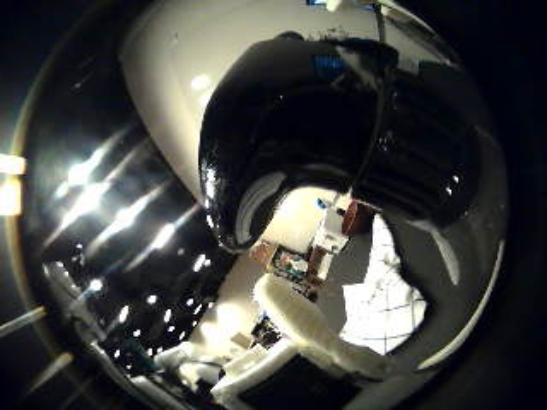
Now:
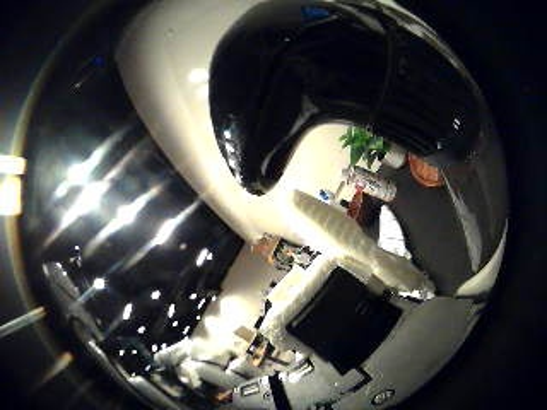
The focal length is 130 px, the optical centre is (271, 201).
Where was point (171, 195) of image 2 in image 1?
[171, 198]
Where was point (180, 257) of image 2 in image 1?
[178, 261]
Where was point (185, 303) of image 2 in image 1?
[182, 308]
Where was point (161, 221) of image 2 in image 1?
[160, 224]
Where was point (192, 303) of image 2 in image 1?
[189, 308]
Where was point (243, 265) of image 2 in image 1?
[241, 271]
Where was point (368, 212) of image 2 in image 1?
[362, 220]
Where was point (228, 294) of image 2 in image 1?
[225, 301]
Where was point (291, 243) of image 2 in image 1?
[289, 250]
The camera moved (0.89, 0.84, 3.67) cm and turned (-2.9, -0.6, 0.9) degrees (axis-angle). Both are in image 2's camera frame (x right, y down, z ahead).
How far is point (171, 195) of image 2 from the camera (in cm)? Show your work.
Same point in image 1: (171, 198)
Lens distortion: too large to triangulate
Estimated depth ≈ 281.3 cm
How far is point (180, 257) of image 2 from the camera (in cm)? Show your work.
Same point in image 1: (178, 261)
Lens distortion: too large to triangulate
Estimated depth ≈ 319.2 cm
